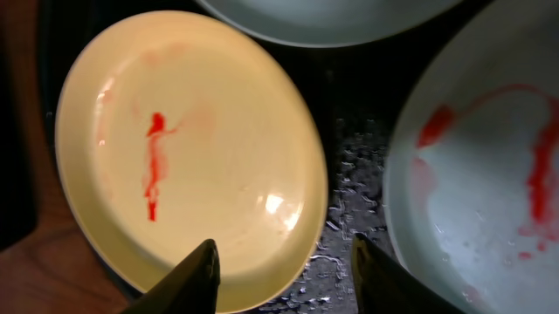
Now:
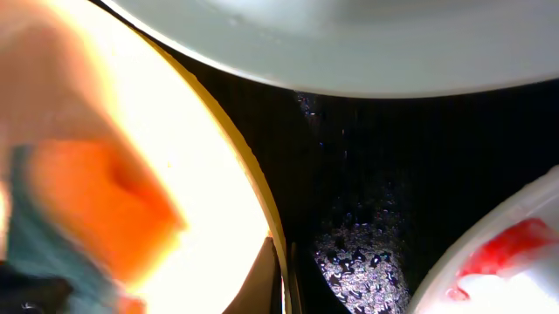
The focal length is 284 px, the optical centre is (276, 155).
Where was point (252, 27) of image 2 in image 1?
[294, 21]
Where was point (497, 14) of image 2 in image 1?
[406, 17]
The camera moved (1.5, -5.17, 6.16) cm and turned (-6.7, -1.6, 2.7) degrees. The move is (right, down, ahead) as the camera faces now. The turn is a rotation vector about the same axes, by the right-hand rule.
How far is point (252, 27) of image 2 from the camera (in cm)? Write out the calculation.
Match in image 1: (294, 21)
Lens distortion: small
Without the rotation = (294, 21) rotated by (6.7, 1.6, -2.7) degrees = (296, -23)
Shift in y = -23 - 27 = -50 px
Pixels from centre = -23 - 155 = -178 px
Depth = (focal length * move down - pixels from centre * move ahead) / shift = (284 * (-5.17) - (-178) * 6.16) / (-50) = (-1468.28 - (-1096.48)) / (-50) = -371.8 / (-50) = 7.4 cm
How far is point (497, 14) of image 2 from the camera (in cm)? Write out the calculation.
Match in image 1: (406, 17)
Lens distortion: small
Without the rotation = (406, 17) rotated by (6.7, 1.6, -2.7) degrees = (417, -36)
Shift in x = 417 - 497 = -80 px
Pixels from centre = 417 - 276 = 141 px
Depth = (focal length * move right - pixels from centre * move ahead) / shift = (284 * 1.5 - 141 * 6.16) / (-80) = (426 - 868.56) / (-80) = -442.56 / (-80) = 5.5 cm
